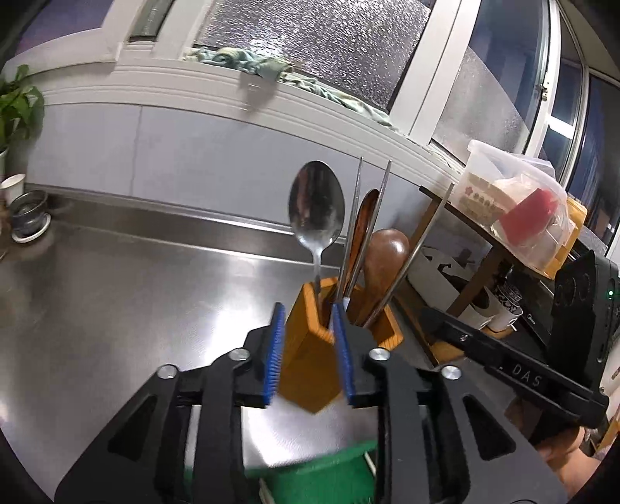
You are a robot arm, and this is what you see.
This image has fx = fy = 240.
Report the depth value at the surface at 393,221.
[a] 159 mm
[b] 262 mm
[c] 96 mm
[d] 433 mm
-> d
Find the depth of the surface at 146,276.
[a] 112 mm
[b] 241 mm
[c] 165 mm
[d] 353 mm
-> b
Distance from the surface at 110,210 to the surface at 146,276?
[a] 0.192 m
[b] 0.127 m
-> b
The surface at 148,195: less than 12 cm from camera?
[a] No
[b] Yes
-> a
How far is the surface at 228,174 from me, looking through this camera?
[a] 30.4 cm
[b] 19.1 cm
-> a
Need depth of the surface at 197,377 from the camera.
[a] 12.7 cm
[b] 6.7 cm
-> b
